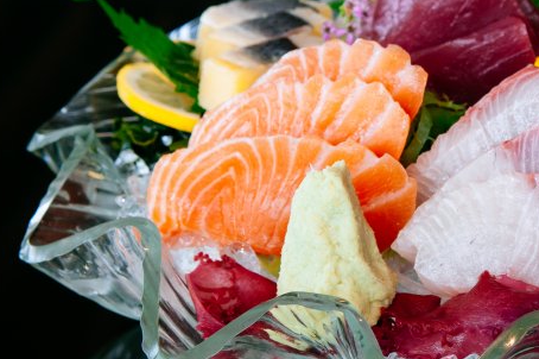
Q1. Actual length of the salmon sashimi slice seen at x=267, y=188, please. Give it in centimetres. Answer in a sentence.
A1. The estimated length of the salmon sashimi slice seen at x=267, y=188 is 6.8 cm.

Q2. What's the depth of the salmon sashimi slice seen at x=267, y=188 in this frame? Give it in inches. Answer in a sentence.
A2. Measured from the camera, the salmon sashimi slice seen at x=267, y=188 is 16.3 in away.

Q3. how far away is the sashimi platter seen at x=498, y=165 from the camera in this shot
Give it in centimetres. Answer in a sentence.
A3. The distance between the lens and the sashimi platter seen at x=498, y=165 is 40.9 cm.

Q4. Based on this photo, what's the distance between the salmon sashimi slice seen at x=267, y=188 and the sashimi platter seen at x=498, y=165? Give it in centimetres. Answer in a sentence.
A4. The Euclidean distance from the salmon sashimi slice seen at x=267, y=188 to the sashimi platter seen at x=498, y=165 measures 5.9 cm.

